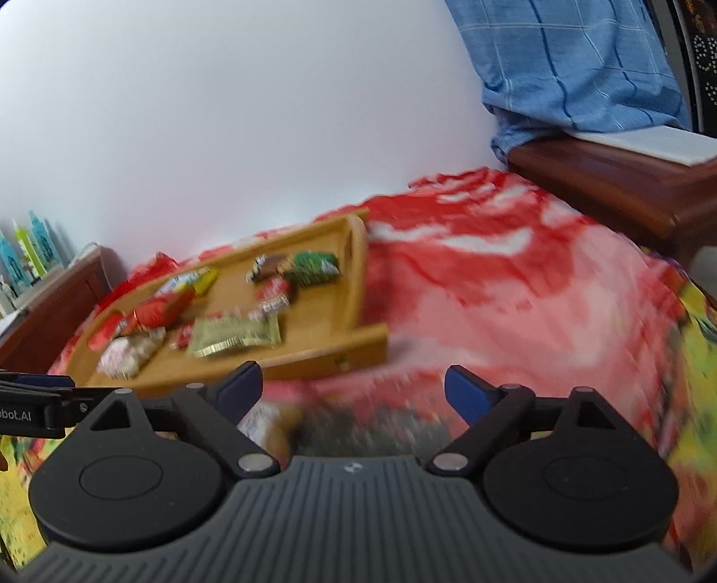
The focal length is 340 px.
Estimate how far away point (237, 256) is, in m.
0.431
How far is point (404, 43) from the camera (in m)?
0.497
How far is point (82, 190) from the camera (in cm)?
62.4
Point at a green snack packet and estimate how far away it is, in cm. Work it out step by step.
Pixel: (307, 268)
Opposite edges: (279, 273), (337, 263)
Span in the image = √((337 - 279)² + (273 - 263)²) = 59 px
Real span ≈ 5.2 cm
Distance from the camera = focal length · real span / span in the image = 340 · 5.2 / 59 = 30.0 cm
